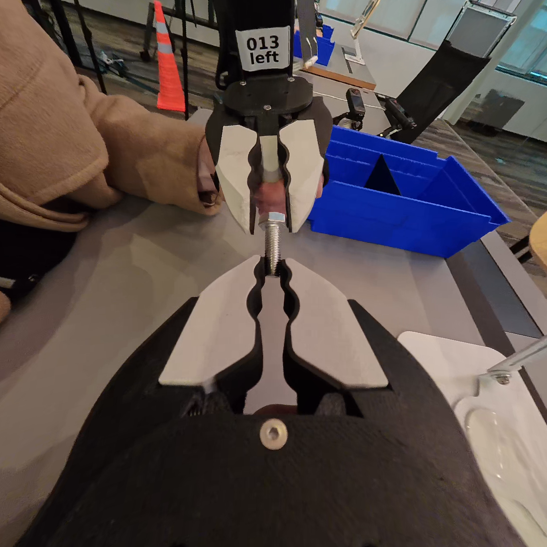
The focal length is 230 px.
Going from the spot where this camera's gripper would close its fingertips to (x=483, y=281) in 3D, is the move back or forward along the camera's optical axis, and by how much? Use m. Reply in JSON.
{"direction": "forward", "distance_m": 0.261}

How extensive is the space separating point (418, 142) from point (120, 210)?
4024 millimetres

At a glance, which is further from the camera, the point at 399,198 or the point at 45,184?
the point at 399,198

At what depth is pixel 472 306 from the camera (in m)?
0.36

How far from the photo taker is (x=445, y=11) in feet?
11.25

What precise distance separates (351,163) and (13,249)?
0.53 meters

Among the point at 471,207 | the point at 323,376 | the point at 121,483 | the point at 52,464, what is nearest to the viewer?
the point at 121,483

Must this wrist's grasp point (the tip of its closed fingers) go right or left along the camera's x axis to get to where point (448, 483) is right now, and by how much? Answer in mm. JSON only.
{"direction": "right", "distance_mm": 33}

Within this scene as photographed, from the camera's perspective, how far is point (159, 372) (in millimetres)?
66

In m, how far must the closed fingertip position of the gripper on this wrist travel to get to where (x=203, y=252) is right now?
0.21

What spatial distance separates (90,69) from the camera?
2.54 m

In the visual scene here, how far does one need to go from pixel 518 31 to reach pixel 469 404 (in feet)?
18.66

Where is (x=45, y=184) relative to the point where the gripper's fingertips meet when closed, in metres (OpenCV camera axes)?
(-0.207, -0.073, 0.063)

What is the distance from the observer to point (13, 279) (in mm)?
215

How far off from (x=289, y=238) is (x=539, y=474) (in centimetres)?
37.8

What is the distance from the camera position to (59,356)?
0.21m

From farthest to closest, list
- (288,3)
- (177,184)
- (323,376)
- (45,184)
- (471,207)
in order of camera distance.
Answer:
(471,207)
(177,184)
(45,184)
(288,3)
(323,376)

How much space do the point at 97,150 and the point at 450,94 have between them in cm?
124.5

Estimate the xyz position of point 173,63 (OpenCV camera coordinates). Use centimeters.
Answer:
(-91.7, -192.5, 210.8)

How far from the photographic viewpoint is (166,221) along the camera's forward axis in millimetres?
346

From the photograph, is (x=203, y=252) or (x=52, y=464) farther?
(x=203, y=252)

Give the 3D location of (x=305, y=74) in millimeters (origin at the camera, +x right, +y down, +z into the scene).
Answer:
(201, -1261, 1452)

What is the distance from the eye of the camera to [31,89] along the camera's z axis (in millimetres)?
184

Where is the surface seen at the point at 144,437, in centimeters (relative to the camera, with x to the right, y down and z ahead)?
(-3.0, 3.8, 5.3)

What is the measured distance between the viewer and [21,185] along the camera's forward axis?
0.20 metres

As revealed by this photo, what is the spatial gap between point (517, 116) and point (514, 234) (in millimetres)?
3508

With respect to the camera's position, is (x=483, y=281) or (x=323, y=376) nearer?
(x=323, y=376)
